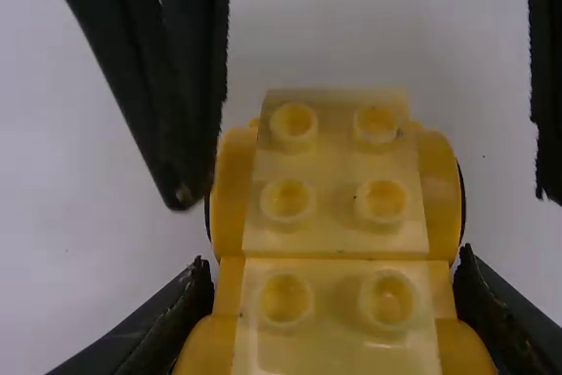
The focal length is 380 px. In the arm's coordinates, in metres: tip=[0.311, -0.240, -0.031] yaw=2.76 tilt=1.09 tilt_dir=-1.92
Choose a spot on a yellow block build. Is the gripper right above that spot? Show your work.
Yellow block build: pixel (334, 189)
Going straight down, the gripper lands at: (323, 282)
Error right in the image ≈ 0.005 m
Error up in the image ≈ 0.007 m
Image right, in the arm's axes = (cos(yaw), sin(yaw)) = (cos(2.76), sin(2.76)) = (-0.928, 0.372)
Image up, in the arm's axes = (-sin(yaw), cos(yaw)) = (-0.372, -0.928)
Move = error right · image right + error up · image up = 0.005 · (-0.928, 0.372) + 0.007 · (-0.372, -0.928) = (-0.007, -0.005) m
Goal = tip + move = (0.311, -0.240) + (-0.007, -0.005) = (0.304, -0.245) m
Length of the move = √((-0.007)² + (-0.005)²) = 0.009 m
Lined up (within 0.02 m)? 0.009 < 0.02, so yes
